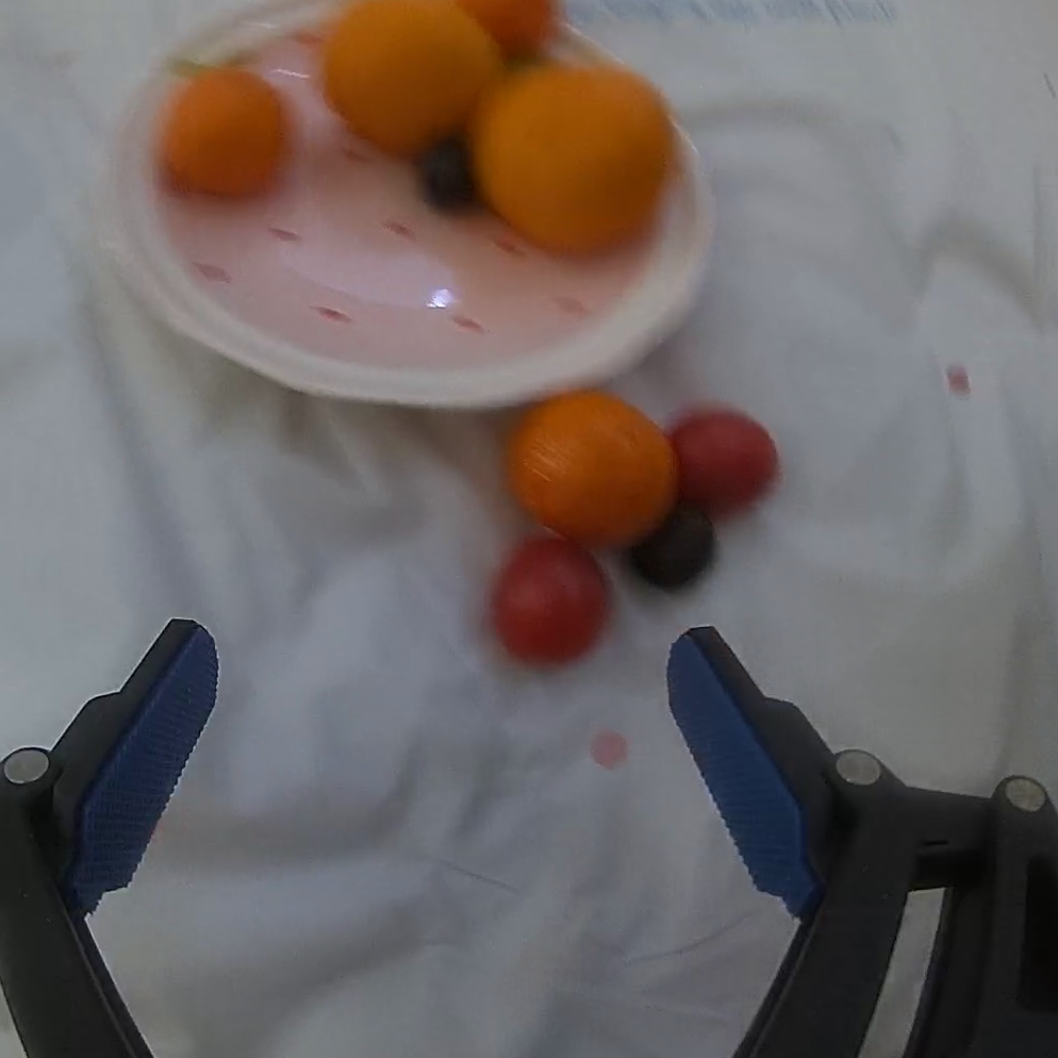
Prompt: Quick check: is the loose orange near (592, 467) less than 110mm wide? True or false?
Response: True

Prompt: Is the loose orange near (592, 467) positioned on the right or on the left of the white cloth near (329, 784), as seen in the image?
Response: Right

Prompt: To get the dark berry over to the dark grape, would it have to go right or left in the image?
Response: Right

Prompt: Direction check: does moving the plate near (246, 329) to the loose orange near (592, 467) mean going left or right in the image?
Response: Right

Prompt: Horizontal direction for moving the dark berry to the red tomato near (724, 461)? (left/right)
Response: Right

